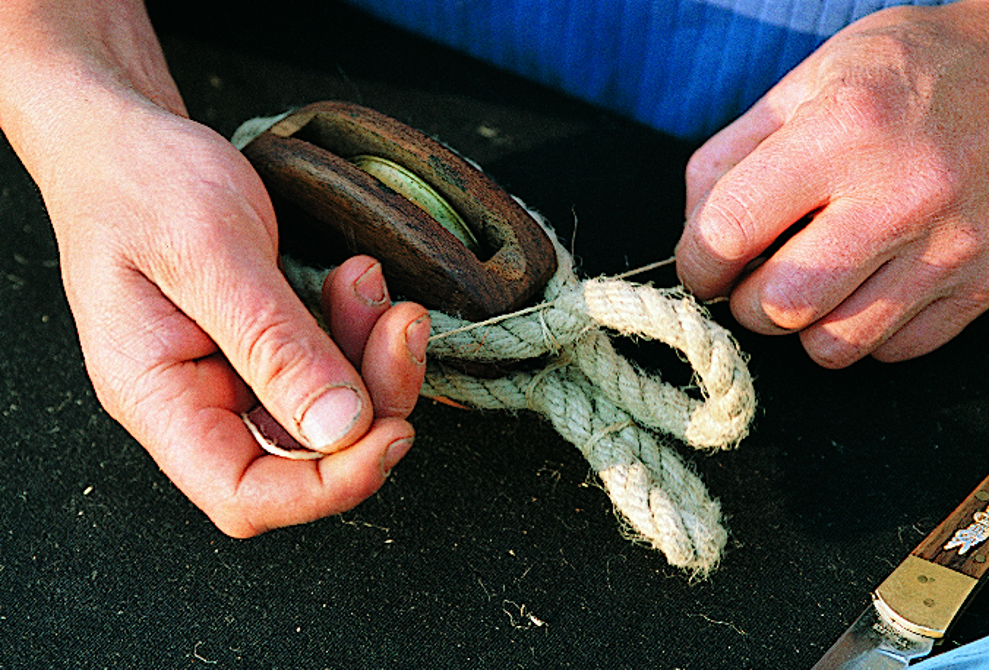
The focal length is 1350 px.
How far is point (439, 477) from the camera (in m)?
0.37
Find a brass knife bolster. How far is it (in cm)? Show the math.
Location: (923, 596)
Endpoints: (875, 601), (975, 588)
Apparent span = √((975 - 875)² + (601 - 588)²) = 101 px
Physical span ≈ 2.4 cm
Distance = focal length · physical span / apparent span = 1350 · 2.4 / 101 = 32.1 cm
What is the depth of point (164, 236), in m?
0.31
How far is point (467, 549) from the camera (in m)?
0.35
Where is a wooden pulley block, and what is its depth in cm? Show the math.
Location: (407, 208)
Endpoints: (272, 126), (542, 287)
Apparent span = √((542 - 272)² + (287 - 126)²) = 314 px
Physical span ≈ 8.2 cm
Distance = focal length · physical span / apparent span = 1350 · 8.2 / 314 = 35.3 cm
